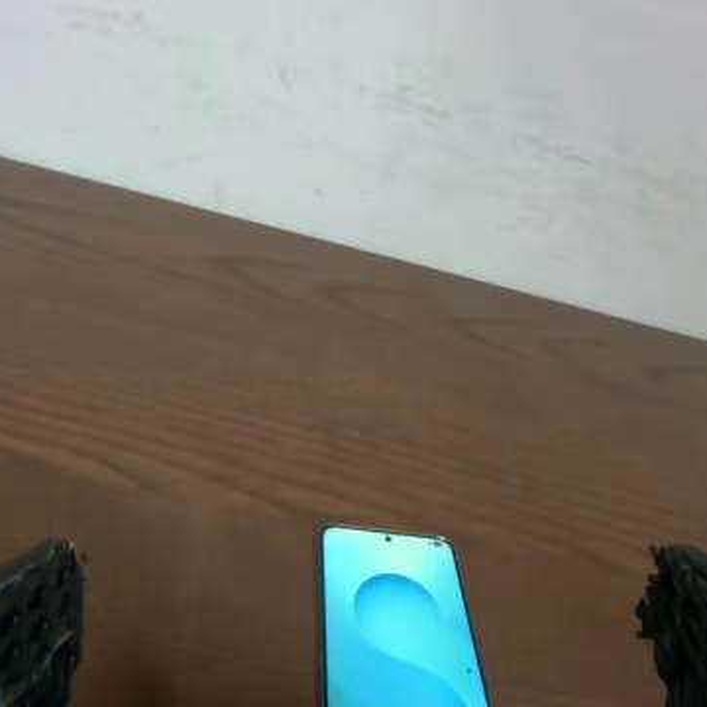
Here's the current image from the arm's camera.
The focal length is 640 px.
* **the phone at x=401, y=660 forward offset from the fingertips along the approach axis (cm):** 10.7
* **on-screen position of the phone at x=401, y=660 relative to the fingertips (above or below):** below
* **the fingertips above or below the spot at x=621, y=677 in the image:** above
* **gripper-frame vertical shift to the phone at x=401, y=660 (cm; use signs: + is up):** -15.3
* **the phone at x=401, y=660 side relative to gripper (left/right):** right
